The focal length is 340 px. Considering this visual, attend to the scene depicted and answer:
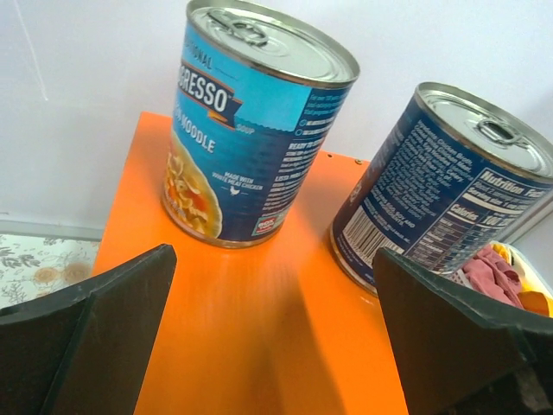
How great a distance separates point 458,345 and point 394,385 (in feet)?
0.381

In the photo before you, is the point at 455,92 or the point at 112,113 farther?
the point at 112,113

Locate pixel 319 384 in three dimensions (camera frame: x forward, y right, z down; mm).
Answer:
(162, 19, 83)

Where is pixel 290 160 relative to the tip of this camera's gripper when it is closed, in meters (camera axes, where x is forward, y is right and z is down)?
(0.015, 0.010, -0.044)

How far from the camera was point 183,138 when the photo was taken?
6.56 inches

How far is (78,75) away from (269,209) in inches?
13.99

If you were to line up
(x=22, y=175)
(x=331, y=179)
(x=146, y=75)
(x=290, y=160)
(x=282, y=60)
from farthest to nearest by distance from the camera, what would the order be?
(x=22, y=175) > (x=146, y=75) > (x=331, y=179) > (x=290, y=160) > (x=282, y=60)

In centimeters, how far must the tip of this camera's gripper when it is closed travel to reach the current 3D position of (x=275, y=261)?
5.9

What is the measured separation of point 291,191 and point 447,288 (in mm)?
107

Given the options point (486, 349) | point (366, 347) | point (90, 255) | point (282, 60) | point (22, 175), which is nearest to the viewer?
point (486, 349)

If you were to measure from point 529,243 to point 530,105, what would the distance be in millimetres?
397

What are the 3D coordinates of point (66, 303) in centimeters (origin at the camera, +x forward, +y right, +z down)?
(8.3, -5.3, 2.3)

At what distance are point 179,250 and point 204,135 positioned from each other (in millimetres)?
70

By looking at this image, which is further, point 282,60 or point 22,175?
point 22,175

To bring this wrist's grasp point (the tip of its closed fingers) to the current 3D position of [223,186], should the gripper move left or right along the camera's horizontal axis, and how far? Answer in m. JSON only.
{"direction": "left", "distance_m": 0.024}

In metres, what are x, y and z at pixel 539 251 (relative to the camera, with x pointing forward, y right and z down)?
(0.770, 0.605, 0.091)

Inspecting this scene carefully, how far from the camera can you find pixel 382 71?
1.506ft

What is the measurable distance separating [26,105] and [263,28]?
0.398m

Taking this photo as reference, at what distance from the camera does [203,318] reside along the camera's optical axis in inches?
6.53

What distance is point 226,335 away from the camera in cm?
16.4

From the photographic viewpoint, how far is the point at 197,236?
0.198 m

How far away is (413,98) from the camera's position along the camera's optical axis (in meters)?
0.177

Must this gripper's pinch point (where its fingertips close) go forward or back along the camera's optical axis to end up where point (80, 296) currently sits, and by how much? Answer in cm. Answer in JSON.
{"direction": "back", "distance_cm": 6.1}

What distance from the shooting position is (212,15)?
0.506ft

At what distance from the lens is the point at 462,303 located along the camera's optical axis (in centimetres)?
8.3

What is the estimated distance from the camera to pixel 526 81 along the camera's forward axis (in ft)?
1.677

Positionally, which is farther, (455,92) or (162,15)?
(162,15)
